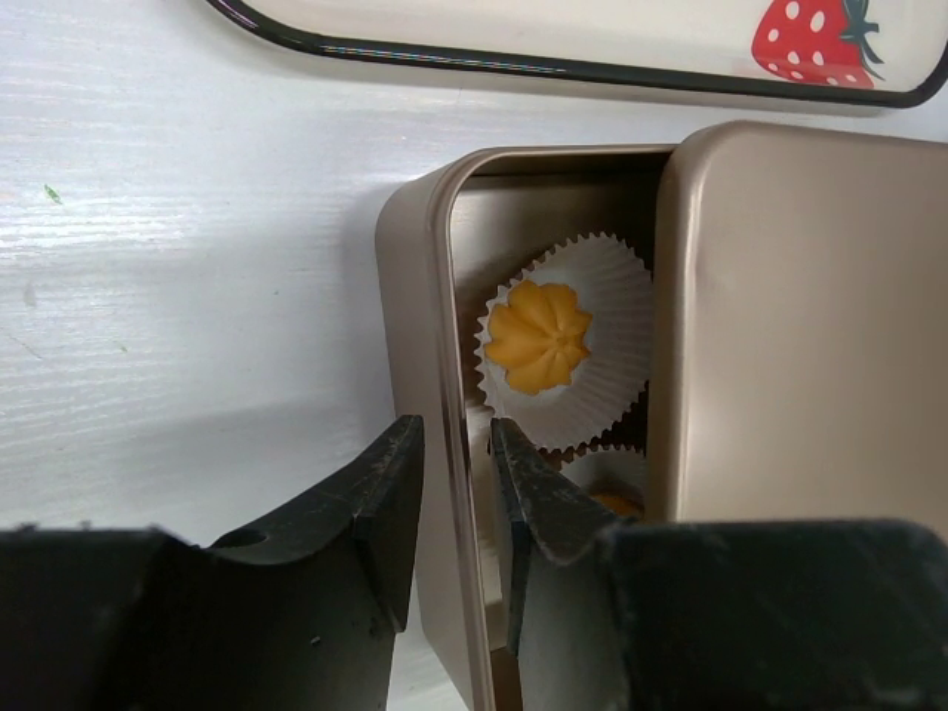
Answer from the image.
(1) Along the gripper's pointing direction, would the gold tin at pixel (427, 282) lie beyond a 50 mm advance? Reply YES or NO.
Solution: NO.
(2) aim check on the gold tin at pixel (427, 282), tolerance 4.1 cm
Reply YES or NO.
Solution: YES.
